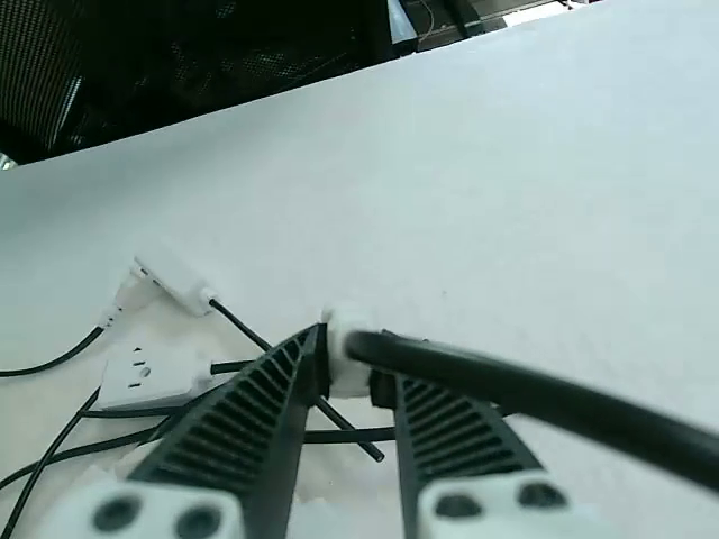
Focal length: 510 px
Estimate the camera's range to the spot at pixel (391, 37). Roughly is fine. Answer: Maybe 563 mm.
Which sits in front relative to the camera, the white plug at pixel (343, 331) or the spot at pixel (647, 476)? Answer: That would be the white plug at pixel (343, 331).
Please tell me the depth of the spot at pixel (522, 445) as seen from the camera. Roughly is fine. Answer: The depth is 87 mm.
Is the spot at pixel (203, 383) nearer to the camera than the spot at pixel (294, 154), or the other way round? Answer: The spot at pixel (203, 383) is closest.
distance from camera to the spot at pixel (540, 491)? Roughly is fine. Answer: 76 mm or so.
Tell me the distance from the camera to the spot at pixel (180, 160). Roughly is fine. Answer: Approximately 392 mm.
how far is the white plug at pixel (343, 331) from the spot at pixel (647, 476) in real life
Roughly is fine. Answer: Best guess: 155 mm.
